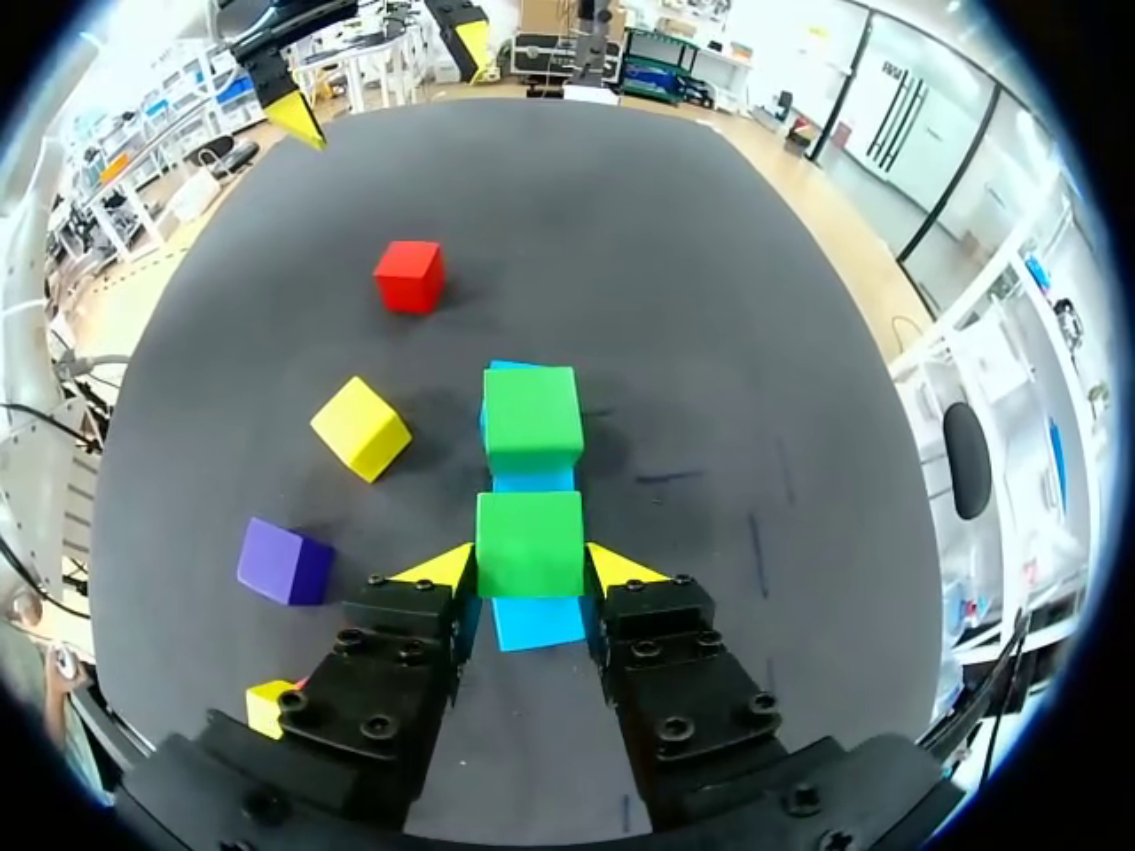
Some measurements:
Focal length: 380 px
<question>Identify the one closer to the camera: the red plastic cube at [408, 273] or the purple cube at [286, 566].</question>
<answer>The purple cube.</answer>
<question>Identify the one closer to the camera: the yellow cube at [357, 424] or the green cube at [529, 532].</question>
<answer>The green cube.</answer>
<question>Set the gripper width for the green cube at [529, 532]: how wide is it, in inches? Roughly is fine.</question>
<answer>About 1 in.</answer>
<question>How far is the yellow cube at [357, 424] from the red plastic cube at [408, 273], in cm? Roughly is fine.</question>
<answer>About 9 cm.</answer>
